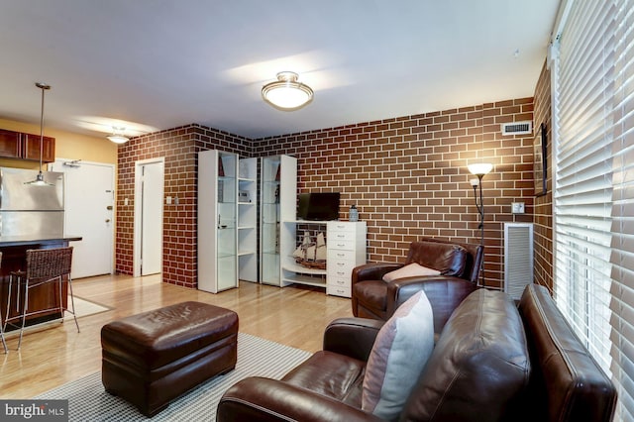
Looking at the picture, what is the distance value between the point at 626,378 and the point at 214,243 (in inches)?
166

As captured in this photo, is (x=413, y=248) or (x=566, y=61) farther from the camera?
(x=413, y=248)

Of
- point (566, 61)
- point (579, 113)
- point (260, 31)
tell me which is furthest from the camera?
point (260, 31)

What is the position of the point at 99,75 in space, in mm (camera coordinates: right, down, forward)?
(-2040, -1268, 3008)

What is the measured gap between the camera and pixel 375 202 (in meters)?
4.46

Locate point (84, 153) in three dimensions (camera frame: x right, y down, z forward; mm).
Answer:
(-3900, -973, 5383)

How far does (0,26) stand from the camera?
87.0 inches

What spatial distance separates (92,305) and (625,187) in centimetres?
477

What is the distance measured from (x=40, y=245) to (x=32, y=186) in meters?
2.17

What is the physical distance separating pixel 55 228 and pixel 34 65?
2909 mm

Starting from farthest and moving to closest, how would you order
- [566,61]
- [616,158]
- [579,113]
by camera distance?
[566,61] → [579,113] → [616,158]

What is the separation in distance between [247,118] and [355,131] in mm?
1530

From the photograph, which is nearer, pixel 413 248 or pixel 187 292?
pixel 413 248

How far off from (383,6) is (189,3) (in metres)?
1.21

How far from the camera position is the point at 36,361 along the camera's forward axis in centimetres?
244

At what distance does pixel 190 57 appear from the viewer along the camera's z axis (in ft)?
8.75

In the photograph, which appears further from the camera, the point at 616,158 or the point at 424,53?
the point at 424,53

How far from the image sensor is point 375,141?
14.6 feet

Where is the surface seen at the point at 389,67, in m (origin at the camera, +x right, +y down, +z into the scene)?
(0.64, -1.27, 2.84)

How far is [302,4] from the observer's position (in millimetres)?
1998

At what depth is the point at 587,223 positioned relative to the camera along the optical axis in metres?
1.52

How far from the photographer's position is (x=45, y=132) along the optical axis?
4.90 metres

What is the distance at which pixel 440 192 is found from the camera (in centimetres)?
402
